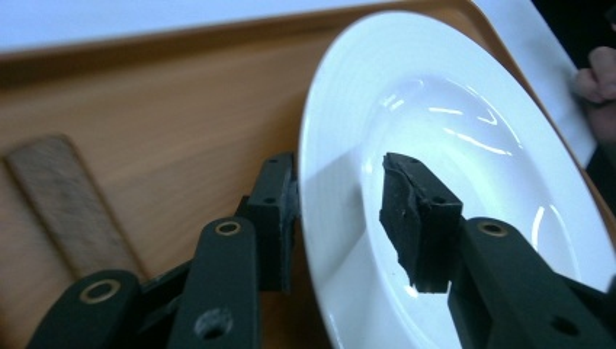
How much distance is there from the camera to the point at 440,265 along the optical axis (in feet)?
0.244

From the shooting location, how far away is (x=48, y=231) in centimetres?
8.5

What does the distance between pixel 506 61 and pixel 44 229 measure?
33.8cm

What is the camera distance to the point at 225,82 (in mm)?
133

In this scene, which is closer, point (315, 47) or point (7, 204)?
point (7, 204)

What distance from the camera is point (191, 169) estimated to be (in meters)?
0.114

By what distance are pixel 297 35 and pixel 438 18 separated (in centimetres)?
15.5

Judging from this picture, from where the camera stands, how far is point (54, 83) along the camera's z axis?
0.099 metres

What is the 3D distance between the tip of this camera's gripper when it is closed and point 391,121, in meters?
0.059

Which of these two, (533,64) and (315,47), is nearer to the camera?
(315,47)

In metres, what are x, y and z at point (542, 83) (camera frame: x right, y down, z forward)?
(0.256, -0.099, 0.341)

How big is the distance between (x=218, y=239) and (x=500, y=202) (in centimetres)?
16.7

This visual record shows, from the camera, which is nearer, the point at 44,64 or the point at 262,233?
the point at 262,233

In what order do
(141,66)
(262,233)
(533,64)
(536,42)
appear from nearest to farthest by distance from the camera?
(262,233)
(141,66)
(533,64)
(536,42)

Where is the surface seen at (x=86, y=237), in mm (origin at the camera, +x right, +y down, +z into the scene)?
(-59, 17, 84)

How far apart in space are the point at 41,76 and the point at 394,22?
0.142 meters

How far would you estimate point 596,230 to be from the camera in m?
0.170

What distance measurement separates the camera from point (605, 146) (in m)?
0.359

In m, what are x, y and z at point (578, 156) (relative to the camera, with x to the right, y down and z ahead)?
(0.278, -0.019, 0.321)

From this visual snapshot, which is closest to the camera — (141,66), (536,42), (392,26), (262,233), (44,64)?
(262,233)

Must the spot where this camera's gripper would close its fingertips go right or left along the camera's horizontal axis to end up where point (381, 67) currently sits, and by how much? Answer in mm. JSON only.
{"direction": "right", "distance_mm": 22}

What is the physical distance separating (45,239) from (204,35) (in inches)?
3.48

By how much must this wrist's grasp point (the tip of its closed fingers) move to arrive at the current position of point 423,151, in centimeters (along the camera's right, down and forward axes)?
(5.1, -1.4, 5.4)

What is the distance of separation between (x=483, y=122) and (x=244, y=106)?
135 millimetres

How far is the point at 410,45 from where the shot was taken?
15.9cm

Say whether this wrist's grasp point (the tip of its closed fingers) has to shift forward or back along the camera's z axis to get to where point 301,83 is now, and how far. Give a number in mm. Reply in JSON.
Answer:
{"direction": "forward", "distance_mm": 43}

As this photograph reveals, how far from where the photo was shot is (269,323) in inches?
4.29
